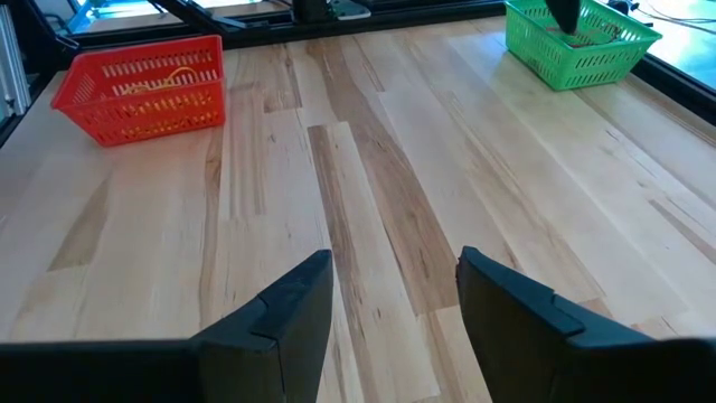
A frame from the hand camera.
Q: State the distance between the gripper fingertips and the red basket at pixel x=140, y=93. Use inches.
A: Approximately 13.3 in.
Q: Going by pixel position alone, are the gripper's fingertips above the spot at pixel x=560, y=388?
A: Yes.
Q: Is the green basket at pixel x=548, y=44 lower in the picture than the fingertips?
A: No.
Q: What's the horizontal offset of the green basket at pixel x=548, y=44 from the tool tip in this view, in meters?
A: 0.198 m right.
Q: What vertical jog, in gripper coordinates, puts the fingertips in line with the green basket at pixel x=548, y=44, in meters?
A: 0.080 m up.
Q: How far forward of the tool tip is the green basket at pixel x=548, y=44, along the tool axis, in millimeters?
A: Approximately 351 mm.
